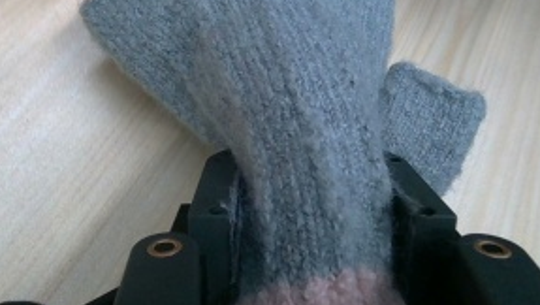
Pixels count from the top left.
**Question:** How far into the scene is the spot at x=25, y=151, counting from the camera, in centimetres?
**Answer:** 11.1 centimetres

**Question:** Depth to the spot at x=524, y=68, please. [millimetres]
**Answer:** 190 millimetres

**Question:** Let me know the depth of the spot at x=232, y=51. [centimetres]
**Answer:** 8.9 centimetres

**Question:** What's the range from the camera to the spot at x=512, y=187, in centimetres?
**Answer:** 16.5 centimetres

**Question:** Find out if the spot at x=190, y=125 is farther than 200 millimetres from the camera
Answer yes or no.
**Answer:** no

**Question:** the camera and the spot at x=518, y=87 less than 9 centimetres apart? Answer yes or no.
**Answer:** no

